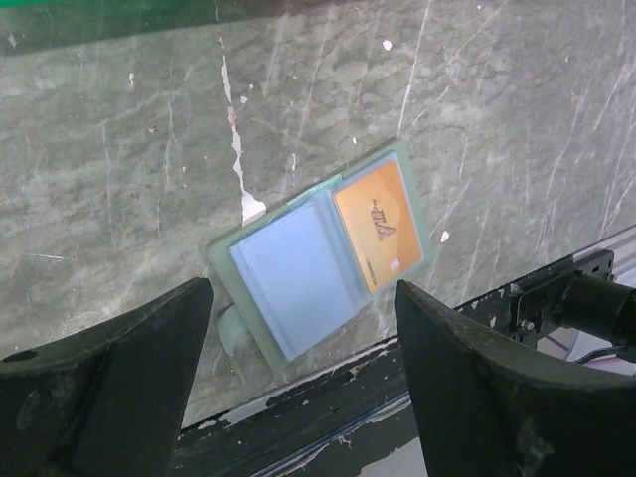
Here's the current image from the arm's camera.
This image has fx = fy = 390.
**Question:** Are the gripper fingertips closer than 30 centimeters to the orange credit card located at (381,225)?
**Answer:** Yes

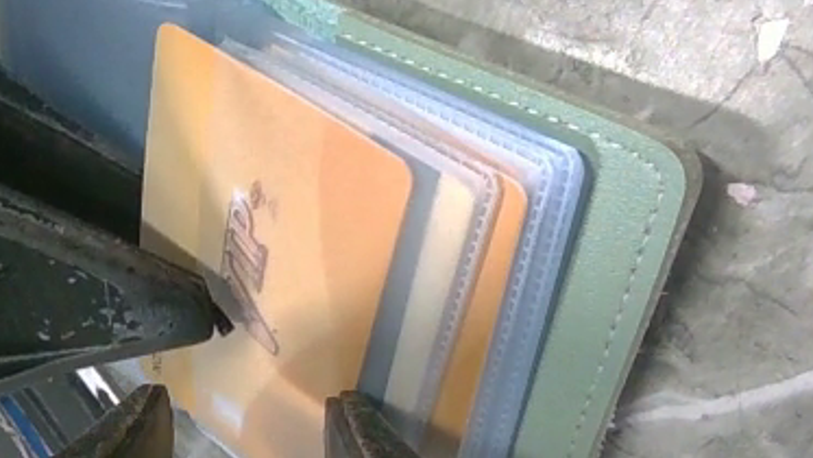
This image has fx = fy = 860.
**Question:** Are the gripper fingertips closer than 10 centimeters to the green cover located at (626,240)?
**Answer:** Yes

